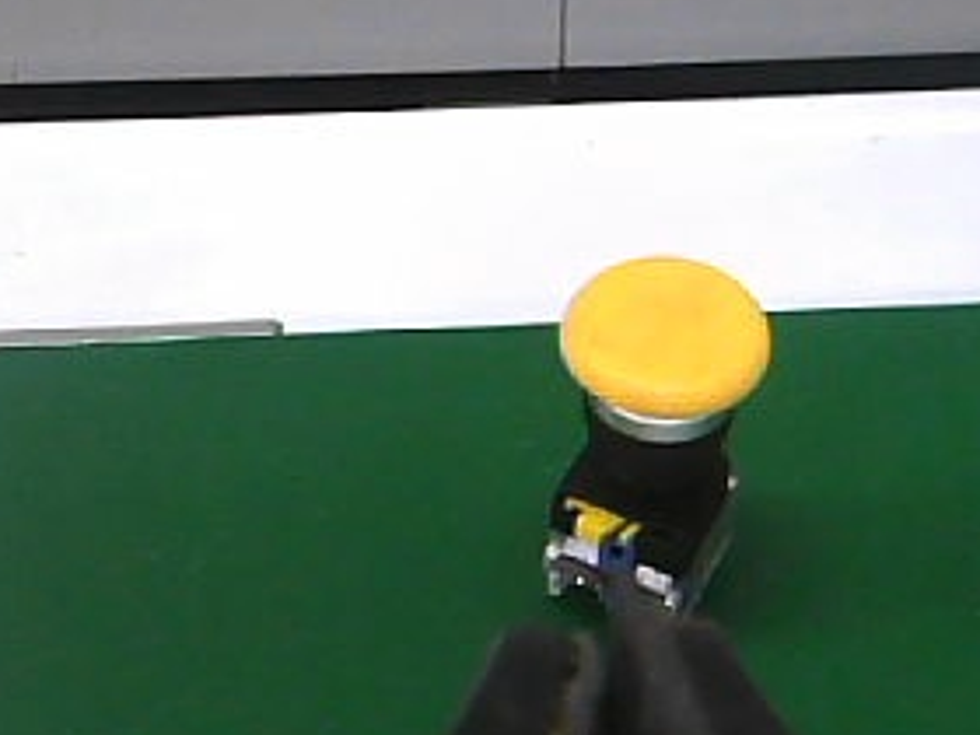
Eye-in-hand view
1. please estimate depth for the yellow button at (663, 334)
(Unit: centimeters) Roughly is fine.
About 31 centimeters.
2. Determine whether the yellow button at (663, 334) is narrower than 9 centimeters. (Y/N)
Y.
